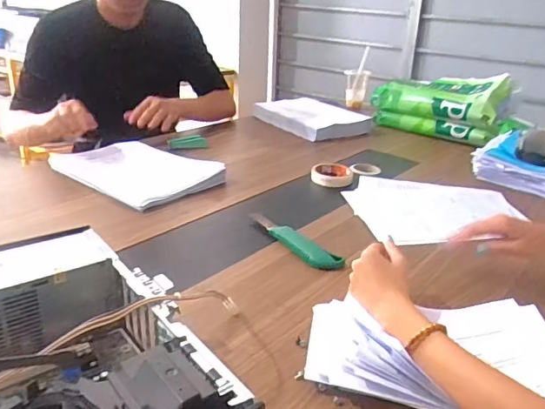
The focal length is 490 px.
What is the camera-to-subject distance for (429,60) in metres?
2.659

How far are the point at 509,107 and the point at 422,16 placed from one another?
1.254 m

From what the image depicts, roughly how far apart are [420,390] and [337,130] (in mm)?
1055

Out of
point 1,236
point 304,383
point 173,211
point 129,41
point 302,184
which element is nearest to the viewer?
point 304,383

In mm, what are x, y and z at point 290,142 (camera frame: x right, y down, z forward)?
(53, -179, 1398)

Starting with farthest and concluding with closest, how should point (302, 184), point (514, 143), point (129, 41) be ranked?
point (129, 41)
point (514, 143)
point (302, 184)

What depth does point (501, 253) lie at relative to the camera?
26.12 inches

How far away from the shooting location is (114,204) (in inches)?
34.12

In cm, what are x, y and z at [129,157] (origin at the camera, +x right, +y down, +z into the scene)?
(-31.3, -10.2, 107.2)

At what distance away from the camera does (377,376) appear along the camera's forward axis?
1.509 ft

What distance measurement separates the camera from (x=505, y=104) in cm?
160.5

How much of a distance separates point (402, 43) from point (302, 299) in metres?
2.424

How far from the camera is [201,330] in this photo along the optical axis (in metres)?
0.558

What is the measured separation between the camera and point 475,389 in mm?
433

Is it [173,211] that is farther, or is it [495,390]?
[173,211]

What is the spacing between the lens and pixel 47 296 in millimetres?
546

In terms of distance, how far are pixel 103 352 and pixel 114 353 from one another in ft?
0.038

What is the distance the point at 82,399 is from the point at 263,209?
30.26 inches

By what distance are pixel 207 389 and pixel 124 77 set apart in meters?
1.334

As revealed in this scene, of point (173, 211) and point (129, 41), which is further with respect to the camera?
point (129, 41)

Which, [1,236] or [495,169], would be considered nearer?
[1,236]

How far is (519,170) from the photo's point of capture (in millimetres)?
1103

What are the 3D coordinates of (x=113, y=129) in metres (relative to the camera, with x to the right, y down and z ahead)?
(-0.494, -0.234, 1.525)
